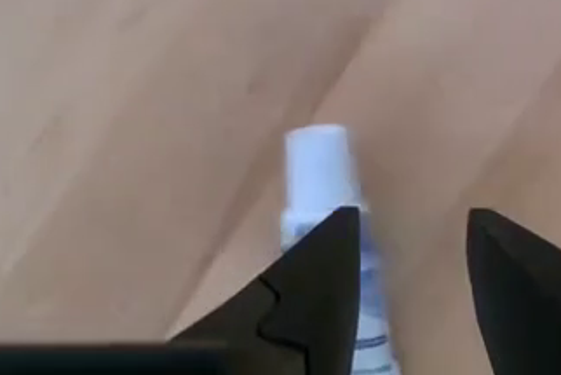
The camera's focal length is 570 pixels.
Q: If the gripper were to line up with the toothpaste tube, would it shift left or right?
a: left b: right
A: a
Q: How far past the fingertips, in the pointing direction, is the toothpaste tube?
a: 35.7 cm b: 17.0 cm c: 8.1 cm d: 3.8 cm
A: d
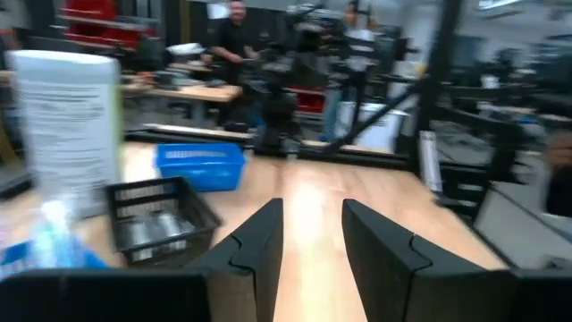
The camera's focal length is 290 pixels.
Q: If the gripper were to line up with the black basket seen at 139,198, would it shift left or right?
a: left b: right
A: a
Q: How far past the fingertips, in the pointing direction, is the black basket?
a: 43.7 cm b: 27.0 cm
A: b
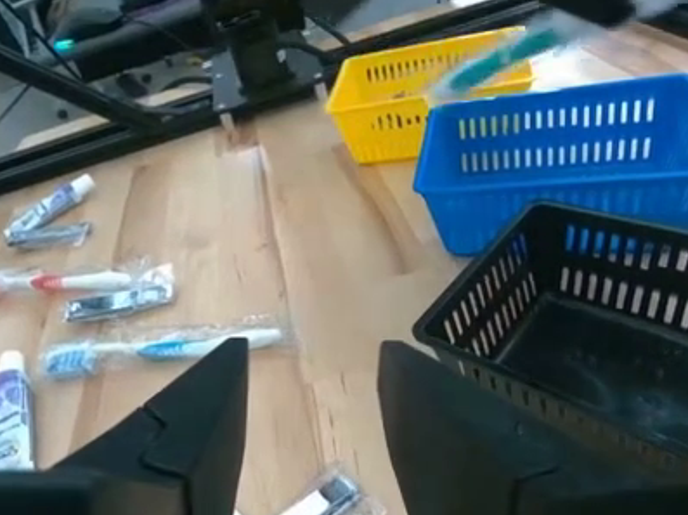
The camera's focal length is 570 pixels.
Q: If the gripper were to line up with the white toothpaste tube seen at 7,427, would it shift left or right?
a: right b: left
A: b
Q: How far past the fingertips, in the pointing direction, is the white toothpaste tube seen at 7,427?
a: 17.7 cm b: 9.4 cm c: 2.6 cm d: 5.0 cm
A: a
